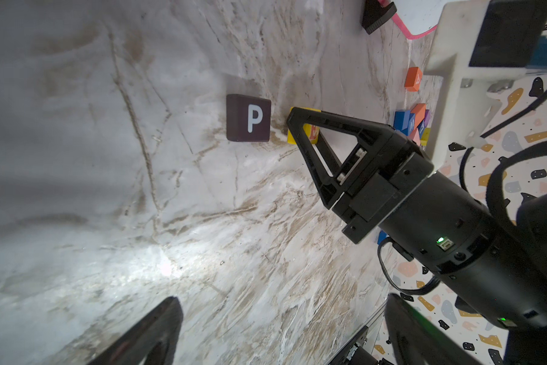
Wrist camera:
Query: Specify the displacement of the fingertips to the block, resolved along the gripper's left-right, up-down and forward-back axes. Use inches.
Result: 8.6 to the right, 3.5 up, 12.7 forward
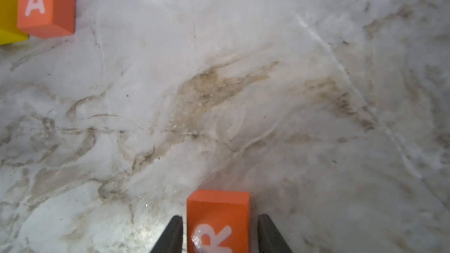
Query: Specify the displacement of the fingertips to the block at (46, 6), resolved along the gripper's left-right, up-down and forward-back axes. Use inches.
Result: 4.2 to the left, 3.5 up, 2.8 forward
